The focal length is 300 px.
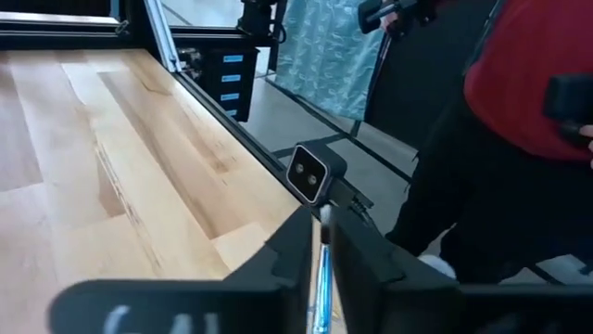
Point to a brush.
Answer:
(322,269)

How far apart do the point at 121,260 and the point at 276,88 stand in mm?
2543

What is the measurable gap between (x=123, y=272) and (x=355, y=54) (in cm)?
213.7

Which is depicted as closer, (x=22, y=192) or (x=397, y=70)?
(x=22, y=192)

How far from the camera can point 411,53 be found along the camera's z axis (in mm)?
1896

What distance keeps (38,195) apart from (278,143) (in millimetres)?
1728

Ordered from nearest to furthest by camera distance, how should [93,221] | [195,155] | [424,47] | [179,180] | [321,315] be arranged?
[321,315], [93,221], [179,180], [195,155], [424,47]

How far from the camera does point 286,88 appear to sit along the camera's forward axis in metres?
2.561

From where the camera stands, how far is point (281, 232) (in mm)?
81

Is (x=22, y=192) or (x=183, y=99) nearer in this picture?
(x=22, y=192)

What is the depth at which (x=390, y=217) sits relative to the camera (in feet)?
5.255

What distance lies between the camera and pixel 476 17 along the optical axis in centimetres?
162.1

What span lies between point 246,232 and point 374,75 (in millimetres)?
2036

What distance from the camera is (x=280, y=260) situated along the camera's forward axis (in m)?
0.065

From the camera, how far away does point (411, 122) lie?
81.82 inches

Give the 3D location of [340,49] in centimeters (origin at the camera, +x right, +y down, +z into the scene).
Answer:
(29.9, -85.0, 212.9)

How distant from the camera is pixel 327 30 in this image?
212.9 cm

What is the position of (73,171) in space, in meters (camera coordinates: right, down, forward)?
(-0.200, 0.002, 0.264)
